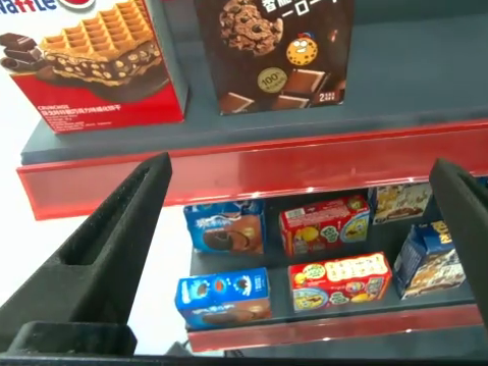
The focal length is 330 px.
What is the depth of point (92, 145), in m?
0.23
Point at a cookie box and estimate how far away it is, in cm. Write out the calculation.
Pixel: (273, 50)
Endpoints: (207, 57), (348, 57)
Span in the image = 348 - 207 = 141 px
Physical span ≈ 9.0 cm
Distance = focal length × physical span / span in the image = 330 × 9.0 / 141 = 21.1 cm
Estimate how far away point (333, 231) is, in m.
0.56
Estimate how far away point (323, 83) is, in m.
0.23
